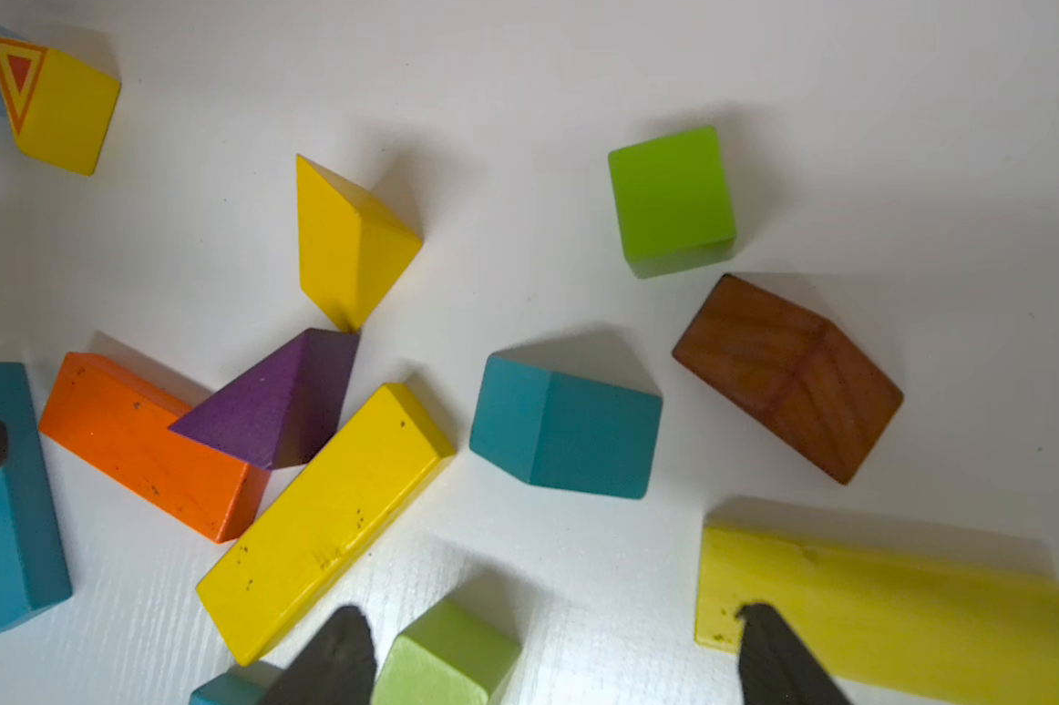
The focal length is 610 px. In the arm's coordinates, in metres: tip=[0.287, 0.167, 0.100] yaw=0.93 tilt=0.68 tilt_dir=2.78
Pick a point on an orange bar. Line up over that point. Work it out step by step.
Orange bar: at (108, 414)
Spot straight below the gripper: (614, 535)
Gap right in the picture ≈ -0.179 m
Gap up in the picture ≈ 0.032 m
Picture right, in the arm's axes = (cos(yaw), sin(yaw)) = (cos(0.93), sin(0.93)) = (0.598, 0.802)
Picture up, in the arm's axes = (-sin(yaw), cos(yaw)) = (-0.802, 0.598)
Move = gap right * picture right + gap up * picture up = -0.179 * (0.598, 0.802) + 0.032 * (-0.802, 0.598) = (-0.133, -0.124) m
New position = tip + move = (0.287, 0.167) + (-0.133, -0.124) = (0.154, 0.043) m
Distance to move = sqrt((-0.133)^2 + (-0.124)^2) = 0.182 m
Lined up already (within 0.02 m)? 0.182 >= 0.02, so no
